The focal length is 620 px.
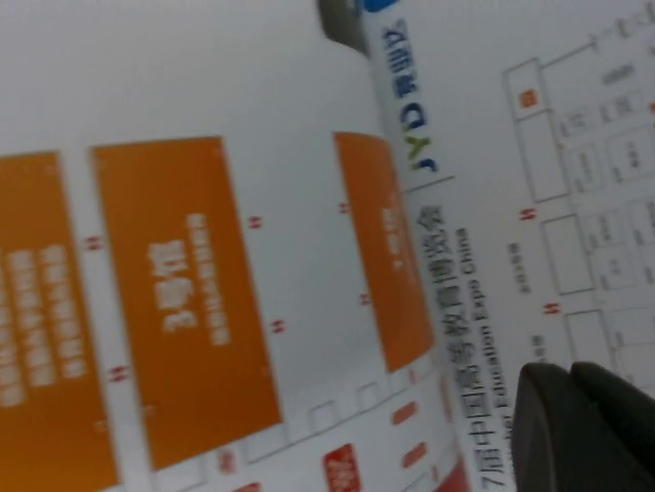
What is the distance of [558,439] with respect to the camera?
0.274 feet

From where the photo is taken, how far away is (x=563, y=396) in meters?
0.095

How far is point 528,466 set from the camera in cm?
10.3

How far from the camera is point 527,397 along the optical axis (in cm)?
10.5

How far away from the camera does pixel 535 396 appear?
0.099 m

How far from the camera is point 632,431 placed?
3.46 inches

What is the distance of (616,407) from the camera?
0.093 meters

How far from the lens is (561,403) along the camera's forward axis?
93 mm
